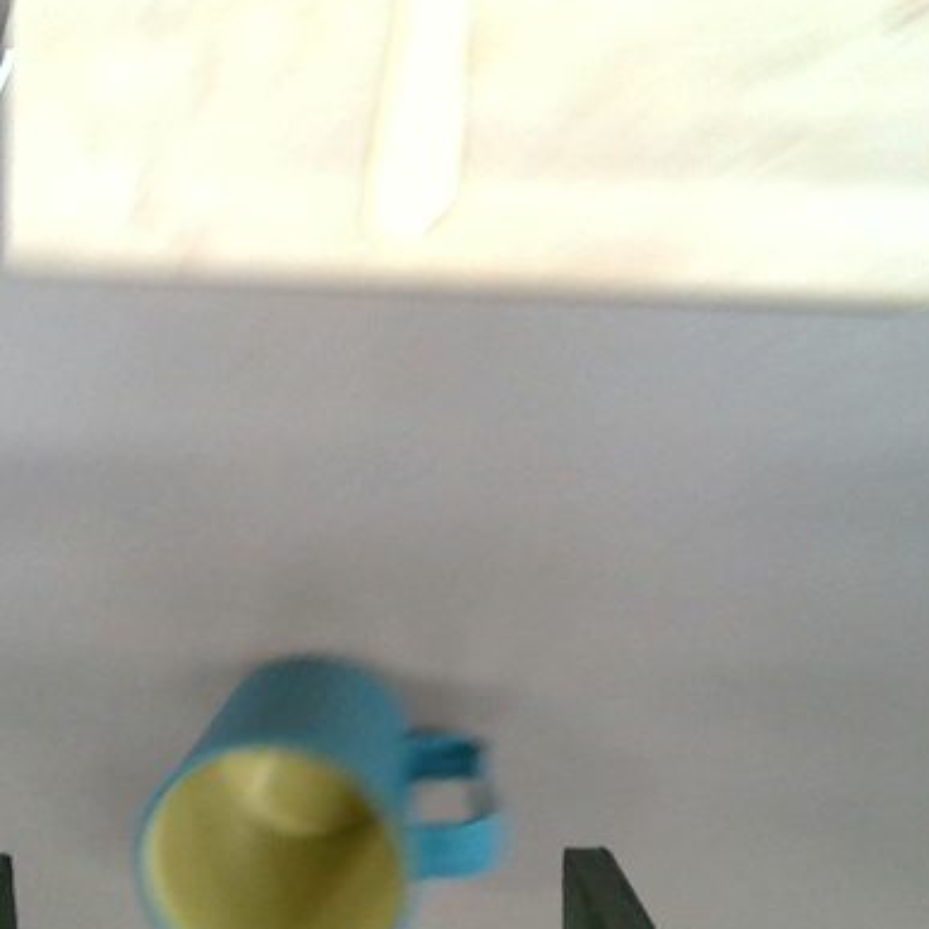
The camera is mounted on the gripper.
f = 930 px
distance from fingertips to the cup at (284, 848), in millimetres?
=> Around 196 mm.
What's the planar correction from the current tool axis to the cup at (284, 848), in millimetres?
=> 13 mm to the left; 82 mm down.
